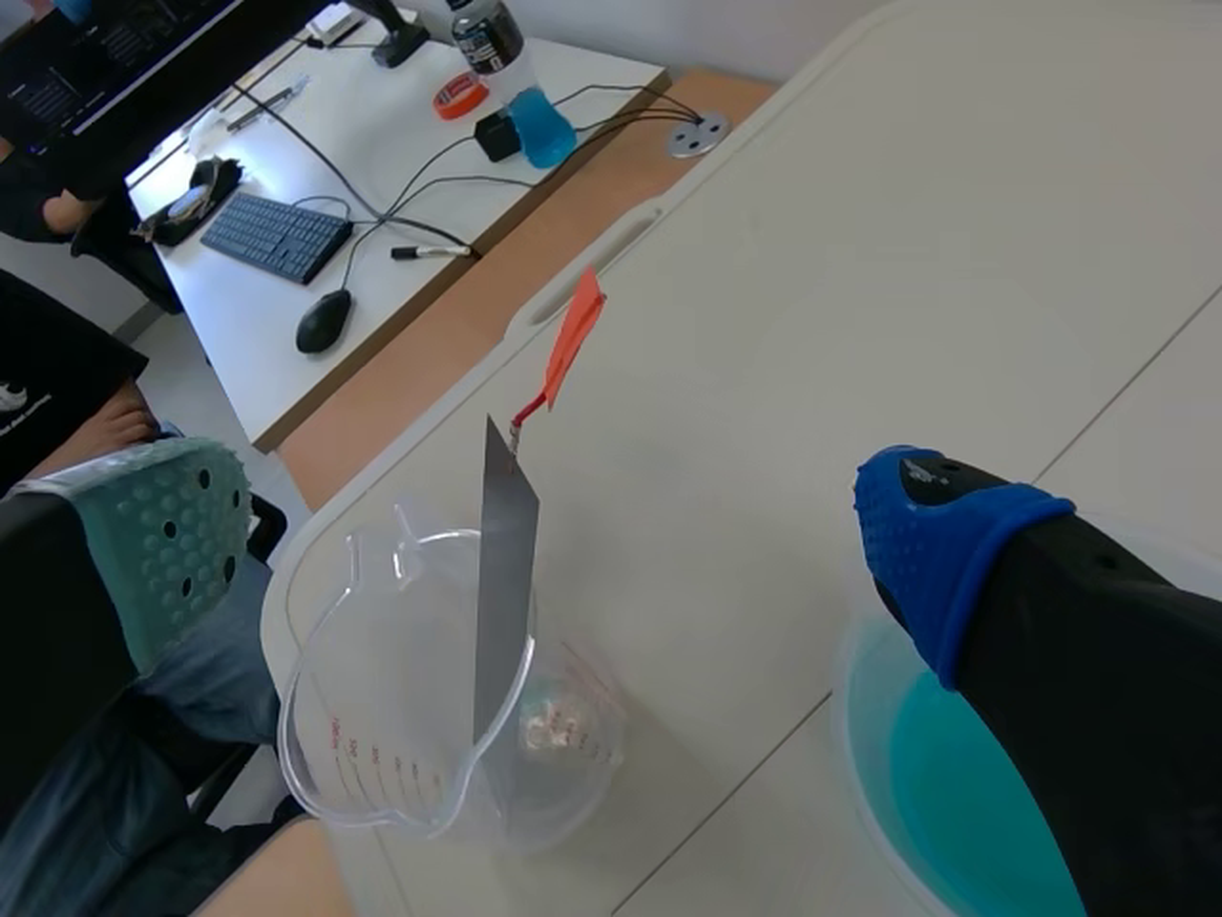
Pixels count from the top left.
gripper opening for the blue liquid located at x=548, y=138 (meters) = 0.059
